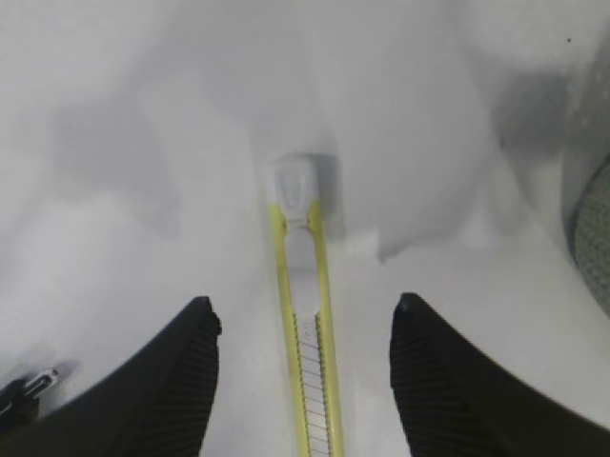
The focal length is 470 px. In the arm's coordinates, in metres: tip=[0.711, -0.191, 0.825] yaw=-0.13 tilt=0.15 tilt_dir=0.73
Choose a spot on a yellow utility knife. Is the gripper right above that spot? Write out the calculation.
Yellow utility knife: at (305, 315)
Spot straight below the gripper: (296, 280)
Gap right in the image ≈ 0.003 m
Gap up in the image ≈ -0.012 m
Image right, in the arm's axes = (cos(yaw), sin(yaw)) = (cos(-0.13), sin(-0.13)) = (0.992, -0.130)
Image up, in the arm's axes = (-sin(yaw), cos(yaw)) = (0.130, 0.992)
Move = gap right × image right + gap up × image up = 0.003 × (0.992, -0.130) + (-0.012) × (0.130, 0.992) = (0.001, -0.012) m
Target = tip + move = (0.711, -0.191) + (0.001, -0.012) = (0.712, -0.203) m
Length of the move = √(0.001² + (-0.012)²) = 0.012 m
Lined up (within 0.02 m)? 0.012 < 0.02, so yes
